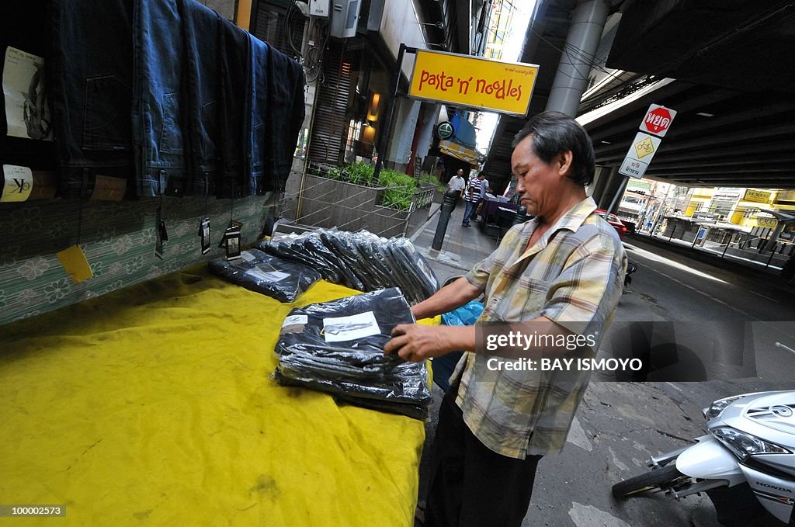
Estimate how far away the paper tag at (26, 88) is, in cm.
140.0
